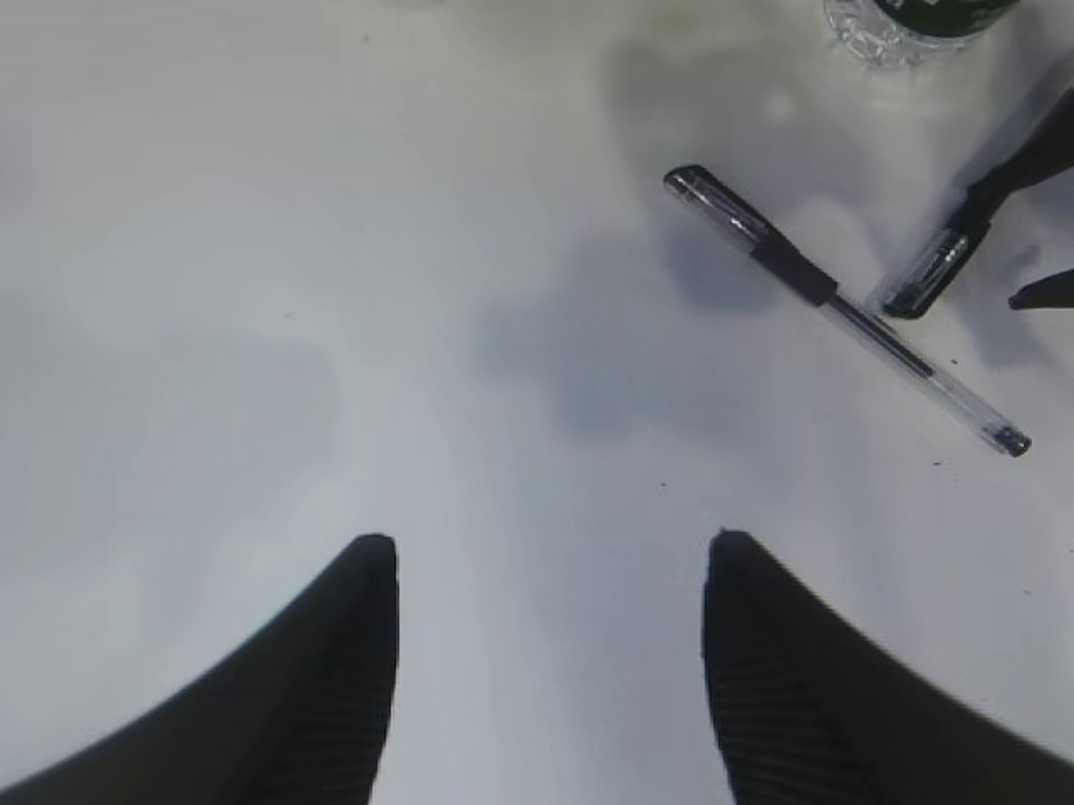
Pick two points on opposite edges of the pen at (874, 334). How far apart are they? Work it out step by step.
Real size: about 15.2 cm
Opposite edges: (674, 169), (1021, 455)
Apparent size = sqrt((1021 - 674)^2 + (455 - 169)^2) = 450 px
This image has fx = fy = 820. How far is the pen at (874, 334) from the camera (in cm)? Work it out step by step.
Distance = focal length * real size / apparent size = 820 * 15.2 / 450 = 27.7 cm
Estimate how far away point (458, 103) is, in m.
0.281
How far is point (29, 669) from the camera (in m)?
0.245
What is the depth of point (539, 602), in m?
0.262
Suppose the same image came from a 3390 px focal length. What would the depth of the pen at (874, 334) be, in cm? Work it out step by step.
Distance = focal length * real size / apparent size = 3390 * 15.2 / 450 = 114.5 cm
